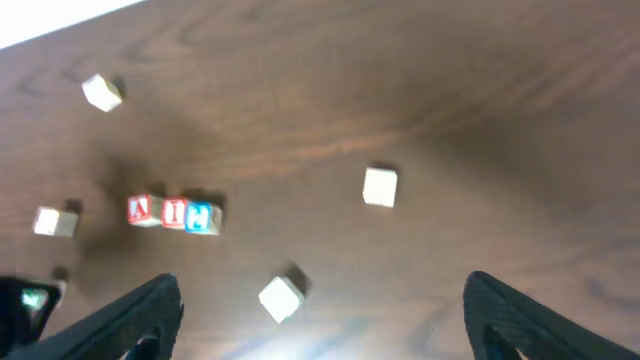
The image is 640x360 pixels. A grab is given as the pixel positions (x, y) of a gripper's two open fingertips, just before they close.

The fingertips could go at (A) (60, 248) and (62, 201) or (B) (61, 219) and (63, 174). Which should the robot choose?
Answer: A

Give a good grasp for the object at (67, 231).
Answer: [[49, 246], [79, 202]]

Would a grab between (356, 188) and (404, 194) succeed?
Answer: Yes

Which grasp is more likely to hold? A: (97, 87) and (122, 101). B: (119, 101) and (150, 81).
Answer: A

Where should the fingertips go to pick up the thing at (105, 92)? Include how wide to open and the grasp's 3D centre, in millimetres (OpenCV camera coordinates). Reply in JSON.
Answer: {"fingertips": [[84, 95], [131, 102]], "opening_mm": 88, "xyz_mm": [-307, -116, 471]}

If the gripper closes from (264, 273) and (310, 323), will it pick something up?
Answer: Yes

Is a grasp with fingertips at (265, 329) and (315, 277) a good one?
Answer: Yes

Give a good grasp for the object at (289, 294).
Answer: [[267, 315], [304, 280]]

